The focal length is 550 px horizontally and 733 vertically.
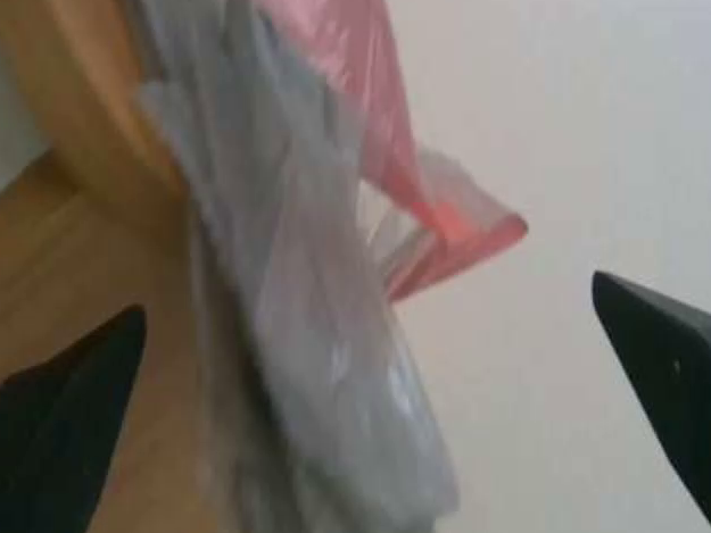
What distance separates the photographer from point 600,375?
1.294 feet

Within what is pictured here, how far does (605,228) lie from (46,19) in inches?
15.64

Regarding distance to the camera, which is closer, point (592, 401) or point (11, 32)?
point (11, 32)

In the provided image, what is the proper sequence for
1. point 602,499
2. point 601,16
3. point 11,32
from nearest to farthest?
point 11,32, point 602,499, point 601,16

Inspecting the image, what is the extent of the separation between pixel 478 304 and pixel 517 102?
0.131 m

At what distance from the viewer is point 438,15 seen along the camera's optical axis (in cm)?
48.6

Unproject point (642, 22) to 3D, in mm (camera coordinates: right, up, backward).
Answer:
(227, 146, -444)

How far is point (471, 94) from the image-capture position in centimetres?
46.3

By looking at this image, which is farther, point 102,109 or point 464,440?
point 464,440

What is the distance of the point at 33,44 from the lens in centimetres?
10.3

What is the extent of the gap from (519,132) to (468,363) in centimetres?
14.6

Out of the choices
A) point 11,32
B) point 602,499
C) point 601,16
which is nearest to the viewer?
point 11,32

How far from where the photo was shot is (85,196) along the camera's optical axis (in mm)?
119

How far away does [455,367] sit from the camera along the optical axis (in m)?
0.417

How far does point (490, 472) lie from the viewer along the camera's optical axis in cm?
39.6

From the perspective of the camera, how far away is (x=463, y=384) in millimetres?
413

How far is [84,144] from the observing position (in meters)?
0.112

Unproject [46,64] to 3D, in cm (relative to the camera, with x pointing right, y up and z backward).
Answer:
(-6.1, 3.0, -10.4)

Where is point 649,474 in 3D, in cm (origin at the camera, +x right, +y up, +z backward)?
(19.3, -10.3, -37.4)

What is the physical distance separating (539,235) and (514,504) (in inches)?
5.83

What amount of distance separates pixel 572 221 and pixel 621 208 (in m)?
0.035

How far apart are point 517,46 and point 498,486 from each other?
26.6 centimetres
